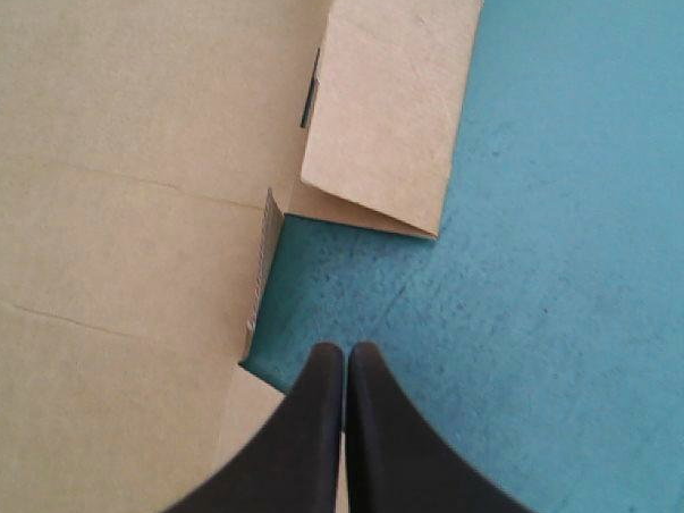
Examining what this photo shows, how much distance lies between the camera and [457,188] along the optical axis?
0.370 meters

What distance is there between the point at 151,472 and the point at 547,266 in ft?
0.906

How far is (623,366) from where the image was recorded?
343mm

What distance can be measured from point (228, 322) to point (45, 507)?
0.507ft

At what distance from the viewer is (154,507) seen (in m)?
0.345

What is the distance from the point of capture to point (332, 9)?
308 millimetres

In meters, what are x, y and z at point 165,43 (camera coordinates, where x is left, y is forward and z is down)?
(0.128, 0.403, -0.154)

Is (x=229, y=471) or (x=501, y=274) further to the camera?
(x=501, y=274)

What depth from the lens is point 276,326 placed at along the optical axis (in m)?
0.363

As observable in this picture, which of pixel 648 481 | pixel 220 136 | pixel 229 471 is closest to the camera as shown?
pixel 229 471

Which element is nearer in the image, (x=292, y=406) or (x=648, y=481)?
(x=292, y=406)

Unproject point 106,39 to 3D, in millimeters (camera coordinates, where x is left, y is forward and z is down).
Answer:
(173, 407, -159)

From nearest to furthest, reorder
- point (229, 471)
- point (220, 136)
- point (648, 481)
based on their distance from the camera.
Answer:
point (229, 471) → point (648, 481) → point (220, 136)

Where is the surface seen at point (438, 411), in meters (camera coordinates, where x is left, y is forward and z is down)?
(-0.059, 0.346, 0.094)

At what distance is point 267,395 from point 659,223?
268 mm

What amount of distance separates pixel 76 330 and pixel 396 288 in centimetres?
21.0

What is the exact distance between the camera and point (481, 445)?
341 millimetres

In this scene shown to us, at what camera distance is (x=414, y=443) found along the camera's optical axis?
0.082 meters

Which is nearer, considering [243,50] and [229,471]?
[229,471]

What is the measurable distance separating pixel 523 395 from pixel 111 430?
25.4 centimetres

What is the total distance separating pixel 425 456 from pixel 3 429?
14.54 inches

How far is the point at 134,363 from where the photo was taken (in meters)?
0.362

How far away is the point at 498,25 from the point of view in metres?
0.387
